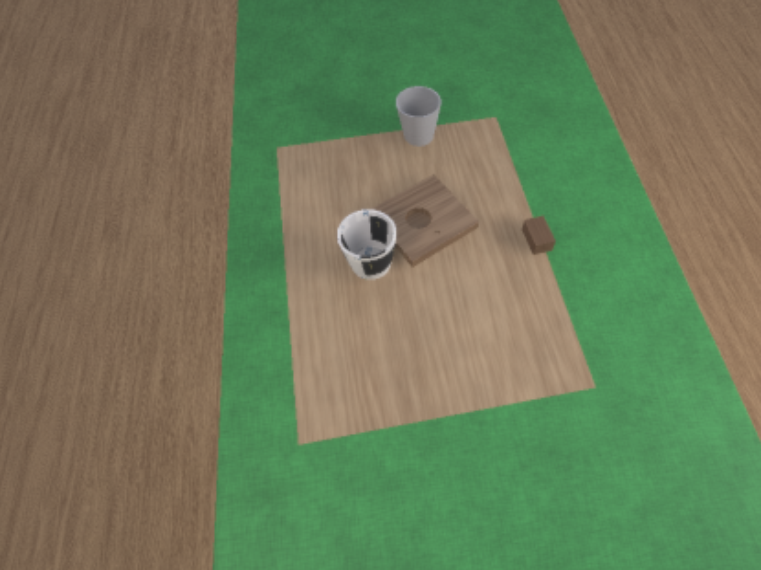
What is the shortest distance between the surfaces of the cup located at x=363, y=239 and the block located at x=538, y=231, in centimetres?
21.0 centimetres
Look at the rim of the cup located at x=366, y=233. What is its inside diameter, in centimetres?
7.7 centimetres
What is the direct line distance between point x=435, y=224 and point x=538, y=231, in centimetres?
16.0 centimetres
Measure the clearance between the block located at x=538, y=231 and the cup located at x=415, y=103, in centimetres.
23.4 centimetres
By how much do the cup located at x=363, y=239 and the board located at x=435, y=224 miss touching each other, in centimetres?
1.4 centimetres
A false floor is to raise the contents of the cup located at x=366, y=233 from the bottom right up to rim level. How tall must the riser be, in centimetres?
7.6 centimetres
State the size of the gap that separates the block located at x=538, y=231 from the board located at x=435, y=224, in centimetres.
7.0 centimetres
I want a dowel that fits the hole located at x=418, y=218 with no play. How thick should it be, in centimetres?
4.1 centimetres
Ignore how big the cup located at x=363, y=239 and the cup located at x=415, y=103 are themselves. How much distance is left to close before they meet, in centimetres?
20.1 centimetres
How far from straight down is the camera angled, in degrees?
30°
